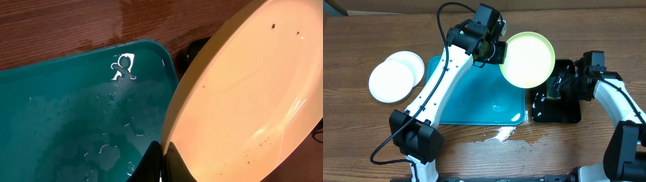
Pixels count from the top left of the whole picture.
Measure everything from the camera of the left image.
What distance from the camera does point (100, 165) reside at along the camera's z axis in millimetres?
278

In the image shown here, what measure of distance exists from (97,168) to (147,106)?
13.5 centimetres

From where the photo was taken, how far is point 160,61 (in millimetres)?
309

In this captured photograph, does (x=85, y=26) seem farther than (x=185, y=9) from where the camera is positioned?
No

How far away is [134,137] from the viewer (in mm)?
296

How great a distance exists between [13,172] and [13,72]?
148 millimetres

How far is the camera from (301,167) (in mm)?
438

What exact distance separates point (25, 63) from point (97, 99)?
11.8 centimetres

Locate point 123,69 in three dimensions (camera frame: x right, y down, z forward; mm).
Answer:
(-68, -39, 289)

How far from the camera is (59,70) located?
0.258m

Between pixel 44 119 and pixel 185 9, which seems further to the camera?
pixel 185 9

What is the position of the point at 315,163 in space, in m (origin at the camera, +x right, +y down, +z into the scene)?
(0.427, 0.201, 0.454)

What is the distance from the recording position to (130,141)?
0.293m

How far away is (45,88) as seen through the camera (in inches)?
9.95

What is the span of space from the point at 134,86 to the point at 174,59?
9.4cm

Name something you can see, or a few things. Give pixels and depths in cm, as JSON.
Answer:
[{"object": "turquoise tray", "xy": [60, 116], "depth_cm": 26.0}]

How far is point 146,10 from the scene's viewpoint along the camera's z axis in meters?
0.302
